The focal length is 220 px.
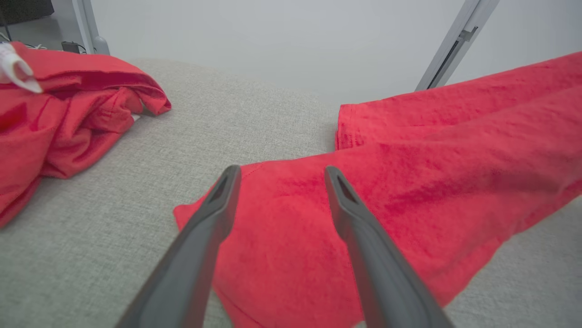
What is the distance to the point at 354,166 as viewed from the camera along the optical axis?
0.17m

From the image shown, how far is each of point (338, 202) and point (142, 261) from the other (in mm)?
116

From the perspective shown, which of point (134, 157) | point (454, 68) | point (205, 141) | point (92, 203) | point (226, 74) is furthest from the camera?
point (454, 68)

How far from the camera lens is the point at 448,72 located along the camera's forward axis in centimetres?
57.8

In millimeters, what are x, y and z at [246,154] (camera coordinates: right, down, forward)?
(-39, -3, 201)

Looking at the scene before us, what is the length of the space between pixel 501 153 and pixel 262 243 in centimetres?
16.7

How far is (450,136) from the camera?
165 millimetres

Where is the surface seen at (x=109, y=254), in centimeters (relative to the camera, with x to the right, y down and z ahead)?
(-10.2, 5.5, 12.2)

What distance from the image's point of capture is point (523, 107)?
156mm

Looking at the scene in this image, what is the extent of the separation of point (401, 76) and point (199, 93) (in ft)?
1.80

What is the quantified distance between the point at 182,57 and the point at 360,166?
709 millimetres

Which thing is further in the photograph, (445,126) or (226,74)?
(226,74)

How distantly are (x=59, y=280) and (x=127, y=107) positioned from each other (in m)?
0.14

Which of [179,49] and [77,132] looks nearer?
[77,132]

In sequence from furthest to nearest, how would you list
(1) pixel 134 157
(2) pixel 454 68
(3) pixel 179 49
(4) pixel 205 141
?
(3) pixel 179 49 > (2) pixel 454 68 > (4) pixel 205 141 > (1) pixel 134 157

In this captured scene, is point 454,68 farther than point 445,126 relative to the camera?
Yes

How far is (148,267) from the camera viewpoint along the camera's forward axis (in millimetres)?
121

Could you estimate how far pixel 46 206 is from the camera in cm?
13.4

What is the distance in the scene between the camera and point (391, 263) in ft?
0.20

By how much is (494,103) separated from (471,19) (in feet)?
1.61

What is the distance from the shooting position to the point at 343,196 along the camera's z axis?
8.5 cm

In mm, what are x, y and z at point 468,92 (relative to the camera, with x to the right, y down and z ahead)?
(160, -58, 196)

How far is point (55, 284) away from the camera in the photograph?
0.350 feet
